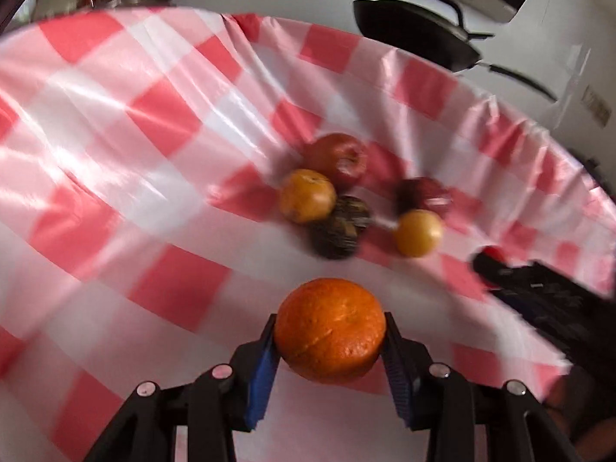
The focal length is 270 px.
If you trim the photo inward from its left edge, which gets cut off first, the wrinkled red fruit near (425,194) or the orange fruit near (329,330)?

the orange fruit

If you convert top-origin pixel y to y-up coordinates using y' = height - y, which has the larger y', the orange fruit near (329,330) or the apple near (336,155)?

the apple

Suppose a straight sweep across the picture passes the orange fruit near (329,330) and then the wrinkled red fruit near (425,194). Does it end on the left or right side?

right

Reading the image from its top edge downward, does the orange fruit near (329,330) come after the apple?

yes

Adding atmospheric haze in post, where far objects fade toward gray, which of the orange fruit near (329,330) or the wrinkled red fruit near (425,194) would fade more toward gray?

the wrinkled red fruit

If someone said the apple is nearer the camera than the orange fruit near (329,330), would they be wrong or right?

wrong

